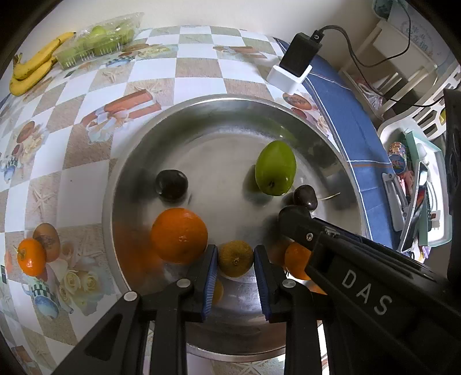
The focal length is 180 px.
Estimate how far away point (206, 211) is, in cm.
15.0
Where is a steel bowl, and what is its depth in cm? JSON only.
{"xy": [213, 138], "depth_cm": 16.8}
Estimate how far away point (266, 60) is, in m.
0.25
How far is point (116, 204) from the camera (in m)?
0.10
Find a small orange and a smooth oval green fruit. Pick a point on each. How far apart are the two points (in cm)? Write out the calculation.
Small orange: at (178, 232), depth ≈ 10.7 cm
Smooth oval green fruit: at (276, 164), depth ≈ 14.0 cm
Offset across the image ≈ 8.6 cm
Depth offset = 14.0 - 10.7 = 3.3 cm
Distance = √(offset across the image² + depth offset²) = √(8.6² + 3.3²) = 9.2 cm
